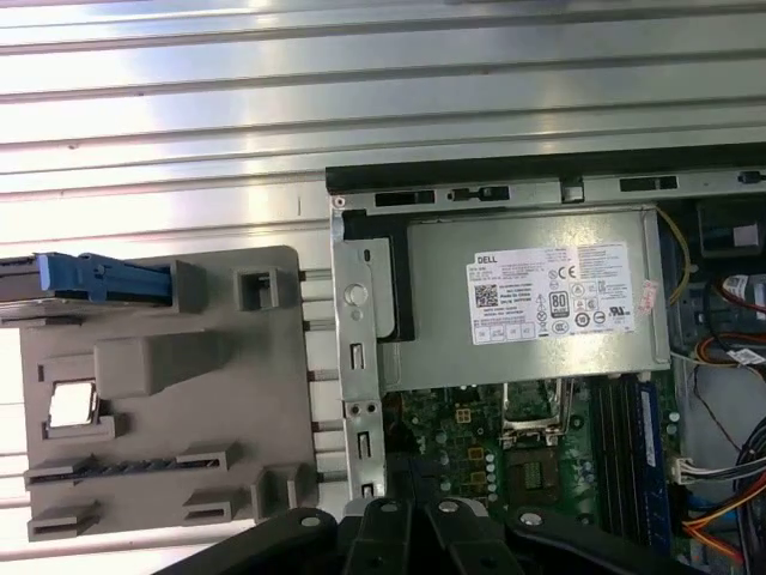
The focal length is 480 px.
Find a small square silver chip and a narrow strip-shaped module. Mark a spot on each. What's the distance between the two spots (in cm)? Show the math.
Small square silver chip: pixel (73, 405), depth: about 35.3 cm
Narrow strip-shaped module: pixel (109, 470), depth: about 35.0 cm
Difference across the image: about 5.5 cm
Depth difference = 35.3 - 35.0 = 0.3 cm
Distance = sqrt(difference across the image^2 + depth difference^2) = sqrt(5.5^2 + 0.3^2) = 5.5 cm
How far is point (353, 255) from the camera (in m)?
0.21
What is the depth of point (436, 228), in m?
0.22
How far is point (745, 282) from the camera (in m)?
0.30
